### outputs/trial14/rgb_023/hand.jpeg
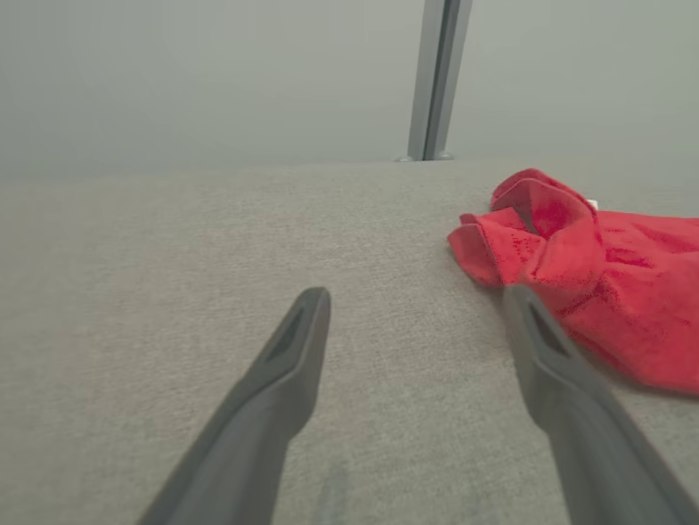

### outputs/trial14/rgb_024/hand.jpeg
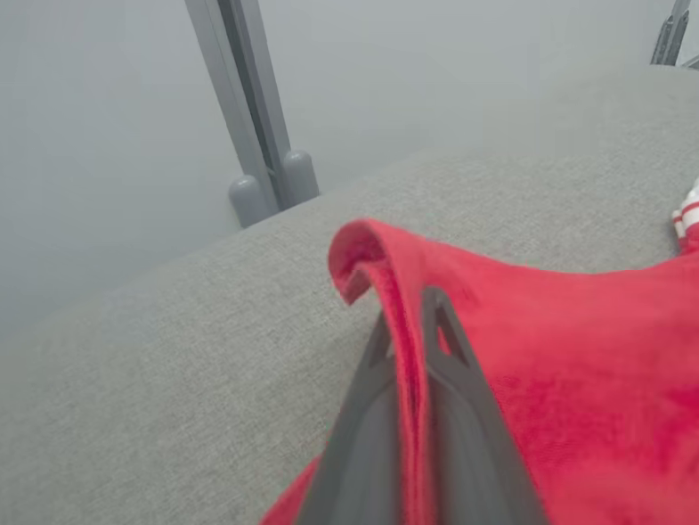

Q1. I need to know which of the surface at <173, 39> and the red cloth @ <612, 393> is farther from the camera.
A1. surface at <173, 39>

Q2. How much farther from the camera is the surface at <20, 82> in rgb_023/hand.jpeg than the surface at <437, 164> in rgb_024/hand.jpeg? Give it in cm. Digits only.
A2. 22.9

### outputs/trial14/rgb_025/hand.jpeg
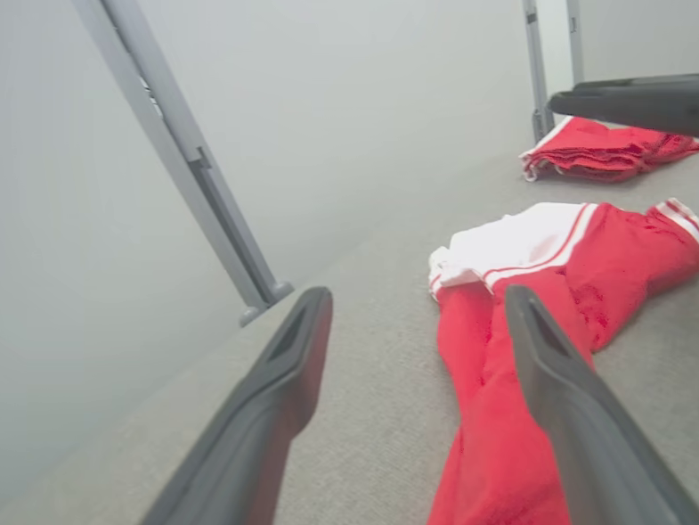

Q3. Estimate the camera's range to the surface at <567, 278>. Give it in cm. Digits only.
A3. 29.9

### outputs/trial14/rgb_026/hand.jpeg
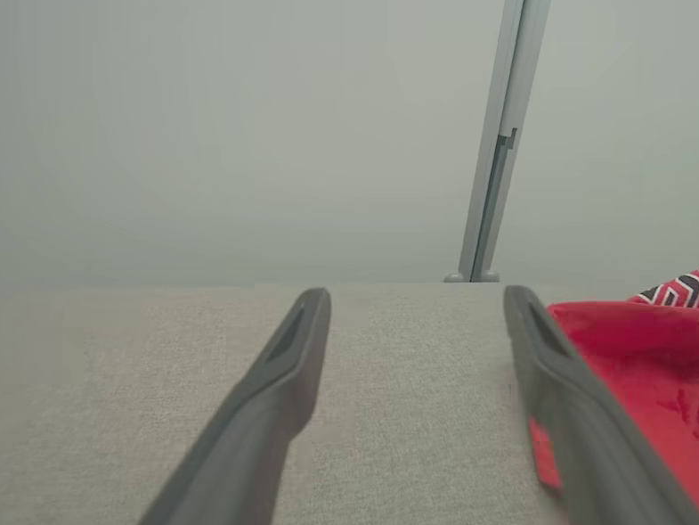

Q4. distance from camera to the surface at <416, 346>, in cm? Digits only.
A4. 35.1

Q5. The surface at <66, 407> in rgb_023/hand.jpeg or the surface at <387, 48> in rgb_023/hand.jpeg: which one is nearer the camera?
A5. surface at <66, 407> in rgb_023/hand.jpeg

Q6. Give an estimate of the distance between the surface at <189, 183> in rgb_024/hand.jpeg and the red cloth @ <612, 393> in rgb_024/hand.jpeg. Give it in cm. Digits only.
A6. 48.3

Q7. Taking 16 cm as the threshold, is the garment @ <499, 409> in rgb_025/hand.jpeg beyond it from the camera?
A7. yes

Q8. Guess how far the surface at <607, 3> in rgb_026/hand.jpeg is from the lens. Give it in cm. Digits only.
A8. 60.2

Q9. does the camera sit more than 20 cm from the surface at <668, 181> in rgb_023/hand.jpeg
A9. yes

